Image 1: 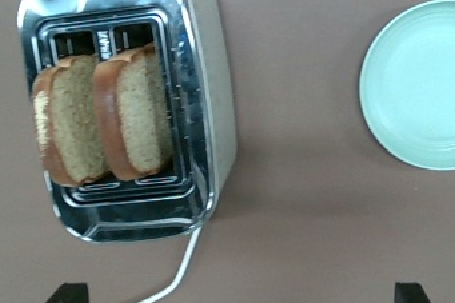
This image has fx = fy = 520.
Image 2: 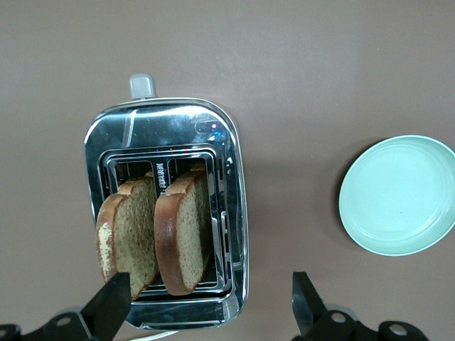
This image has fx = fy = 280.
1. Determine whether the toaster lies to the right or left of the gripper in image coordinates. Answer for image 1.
left
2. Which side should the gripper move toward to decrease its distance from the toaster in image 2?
left
